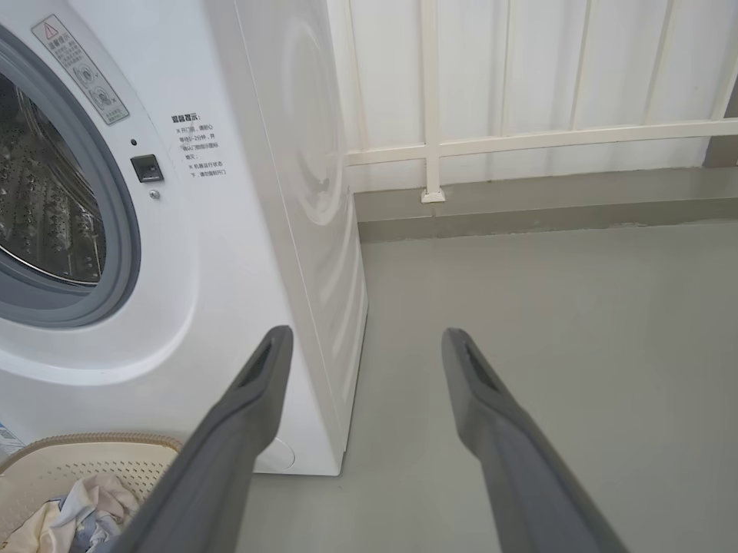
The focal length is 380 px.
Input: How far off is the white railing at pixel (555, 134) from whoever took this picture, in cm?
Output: 97.1
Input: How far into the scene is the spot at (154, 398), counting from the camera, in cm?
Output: 44.5
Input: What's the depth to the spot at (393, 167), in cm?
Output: 110.3
